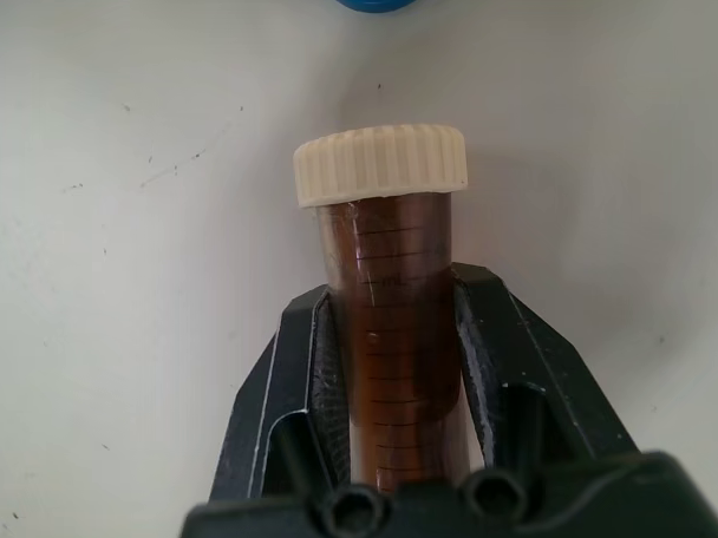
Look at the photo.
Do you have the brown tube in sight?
Yes
